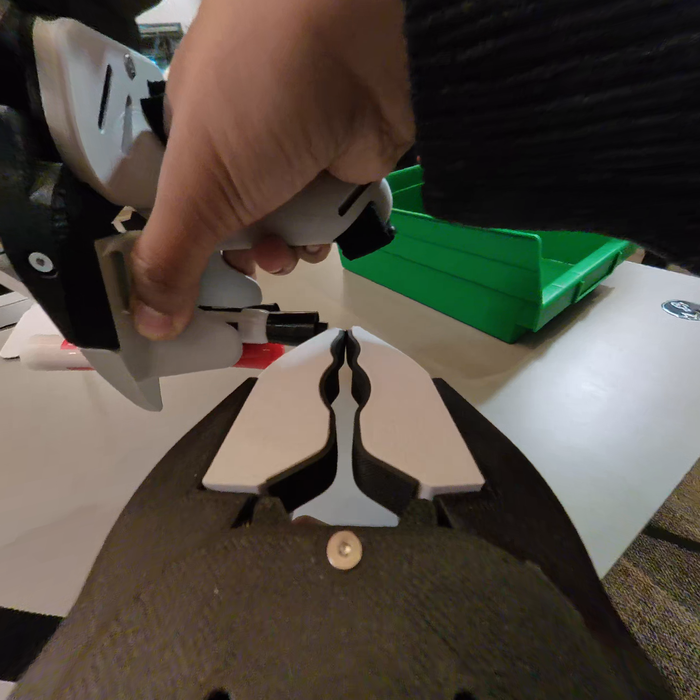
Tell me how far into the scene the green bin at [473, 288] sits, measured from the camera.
0.264 metres
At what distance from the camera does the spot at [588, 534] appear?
0.151 metres
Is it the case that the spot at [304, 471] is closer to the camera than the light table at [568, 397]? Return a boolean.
true
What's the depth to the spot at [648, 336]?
0.256 metres
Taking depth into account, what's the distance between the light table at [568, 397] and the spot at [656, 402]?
0.054 metres
